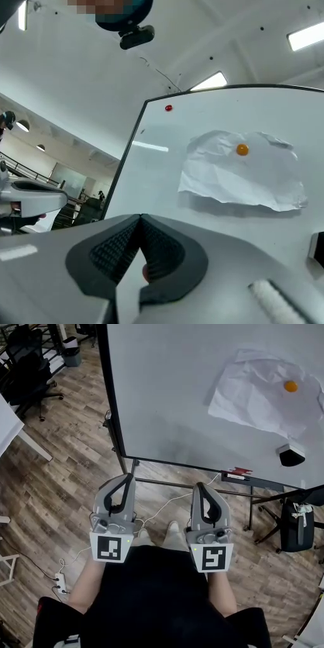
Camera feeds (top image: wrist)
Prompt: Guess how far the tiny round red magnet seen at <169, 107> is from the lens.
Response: 18.1 inches

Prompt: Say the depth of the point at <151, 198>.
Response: 12.2 inches

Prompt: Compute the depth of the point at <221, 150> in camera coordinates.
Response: 12.0 inches

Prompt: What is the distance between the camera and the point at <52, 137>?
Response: 175.1 inches

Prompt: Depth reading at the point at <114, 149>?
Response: 123.3 inches

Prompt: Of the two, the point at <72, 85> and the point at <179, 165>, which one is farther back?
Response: The point at <72, 85>

